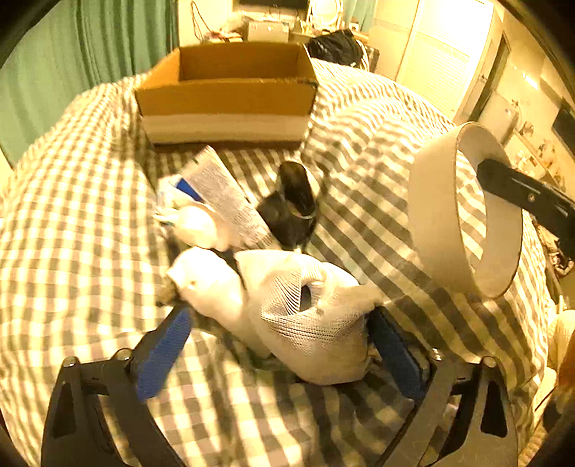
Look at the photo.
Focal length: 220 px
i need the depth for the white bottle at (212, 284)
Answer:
around 0.148 metres
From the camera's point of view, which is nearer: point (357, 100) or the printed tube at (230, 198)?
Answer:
the printed tube at (230, 198)
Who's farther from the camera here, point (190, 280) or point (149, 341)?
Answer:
point (190, 280)
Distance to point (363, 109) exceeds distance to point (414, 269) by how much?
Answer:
around 0.141 metres
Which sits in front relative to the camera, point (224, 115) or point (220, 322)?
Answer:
point (220, 322)
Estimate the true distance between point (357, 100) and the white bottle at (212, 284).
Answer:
around 0.399 metres
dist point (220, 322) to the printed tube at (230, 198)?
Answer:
around 0.095 metres
